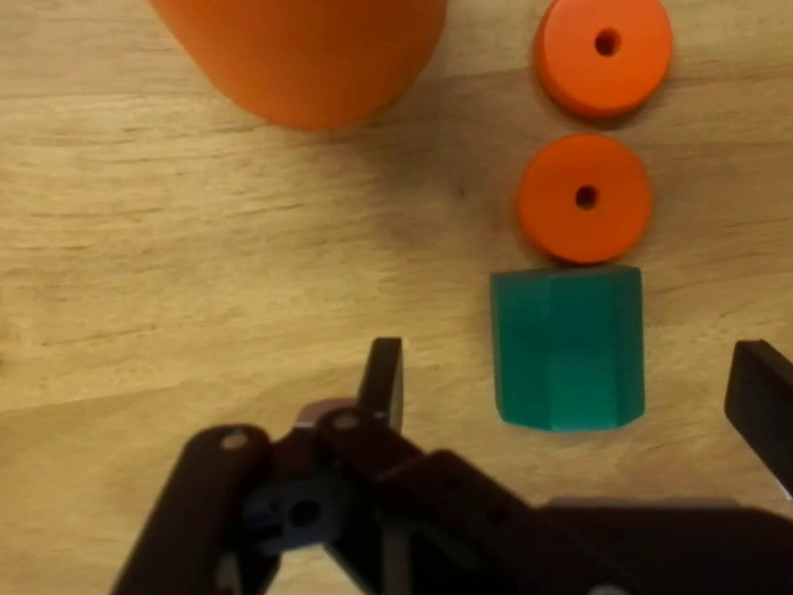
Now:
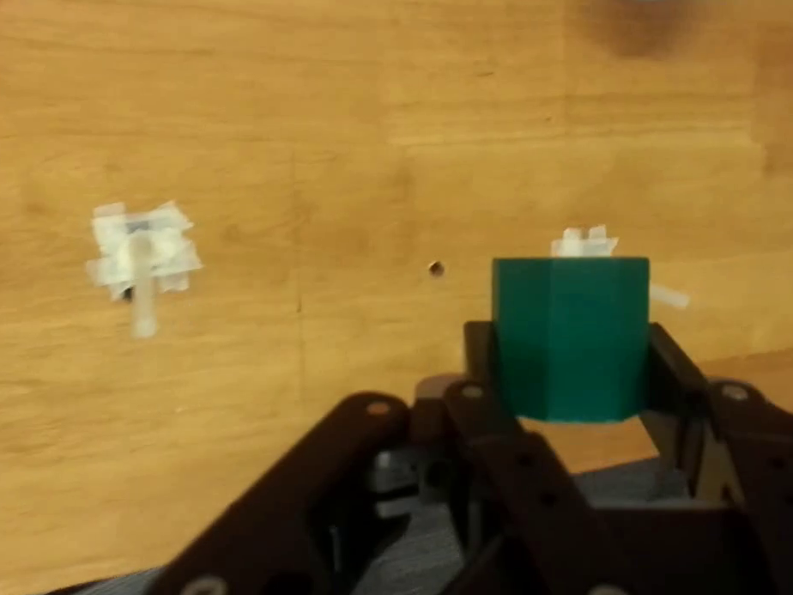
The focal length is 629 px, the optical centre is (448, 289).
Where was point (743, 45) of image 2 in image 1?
out of view
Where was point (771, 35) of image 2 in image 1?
out of view
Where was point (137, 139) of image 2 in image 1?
out of view
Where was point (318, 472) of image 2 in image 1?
on the gripper
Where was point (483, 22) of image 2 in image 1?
out of view
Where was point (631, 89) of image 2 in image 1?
out of view
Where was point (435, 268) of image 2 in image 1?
out of view
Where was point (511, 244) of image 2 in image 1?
out of view
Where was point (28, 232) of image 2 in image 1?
[698, 426]
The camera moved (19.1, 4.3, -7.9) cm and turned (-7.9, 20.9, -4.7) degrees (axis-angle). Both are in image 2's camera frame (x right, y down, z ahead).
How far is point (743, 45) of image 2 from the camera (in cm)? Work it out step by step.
Match in image 1: out of view, so can't triangulate
Depth by eye ≈ 40.8 cm
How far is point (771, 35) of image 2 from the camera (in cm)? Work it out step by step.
Match in image 1: out of view, so can't triangulate
Depth by eye ≈ 41.4 cm
